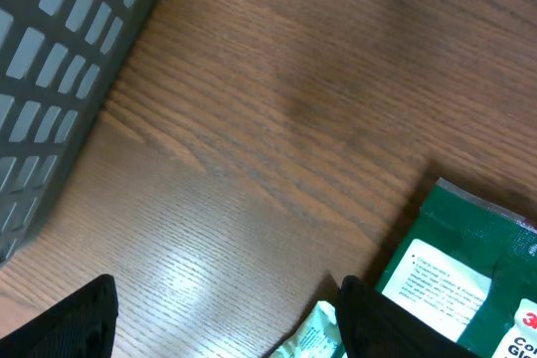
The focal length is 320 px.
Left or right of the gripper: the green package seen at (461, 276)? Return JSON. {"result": "right"}
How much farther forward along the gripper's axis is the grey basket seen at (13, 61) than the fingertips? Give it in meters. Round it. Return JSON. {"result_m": 0.09}
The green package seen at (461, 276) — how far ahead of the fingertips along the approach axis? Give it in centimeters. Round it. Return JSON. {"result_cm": 9}
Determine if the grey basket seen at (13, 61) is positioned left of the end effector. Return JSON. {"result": true}
